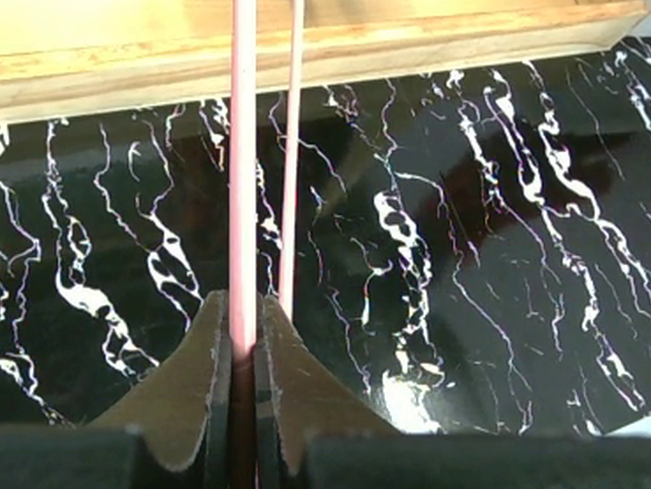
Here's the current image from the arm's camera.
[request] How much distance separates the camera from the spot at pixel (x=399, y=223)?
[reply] ~49.1 centimeters
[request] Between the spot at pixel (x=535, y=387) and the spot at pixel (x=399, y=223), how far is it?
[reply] ~14.3 centimeters
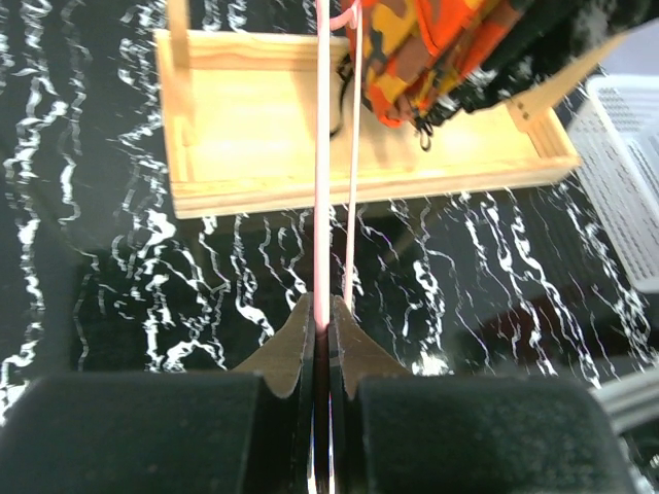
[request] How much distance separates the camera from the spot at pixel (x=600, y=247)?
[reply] ~60.4 centimeters
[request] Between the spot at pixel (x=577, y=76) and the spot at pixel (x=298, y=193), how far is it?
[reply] ~43.0 centimeters
